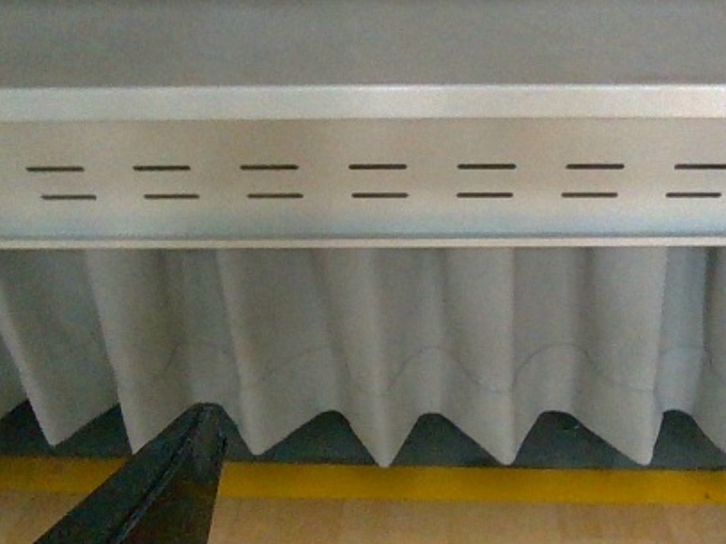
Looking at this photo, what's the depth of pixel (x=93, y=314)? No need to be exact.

819 mm

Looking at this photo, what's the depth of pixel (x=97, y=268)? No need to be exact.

733 mm

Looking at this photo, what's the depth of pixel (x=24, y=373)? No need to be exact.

789 mm

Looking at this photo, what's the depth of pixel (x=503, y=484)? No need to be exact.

825 mm

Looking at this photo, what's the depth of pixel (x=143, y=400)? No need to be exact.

777 mm

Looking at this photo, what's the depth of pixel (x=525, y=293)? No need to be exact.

747 mm

